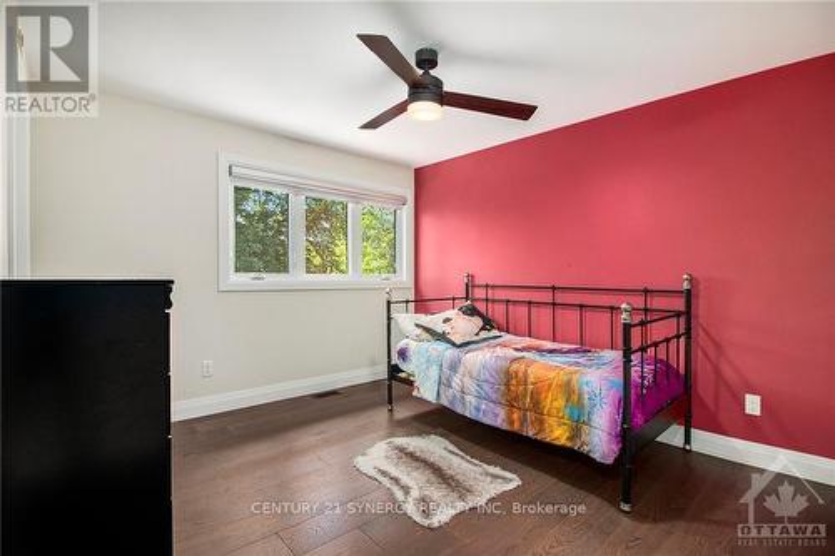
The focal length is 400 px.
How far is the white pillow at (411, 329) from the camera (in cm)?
319.9
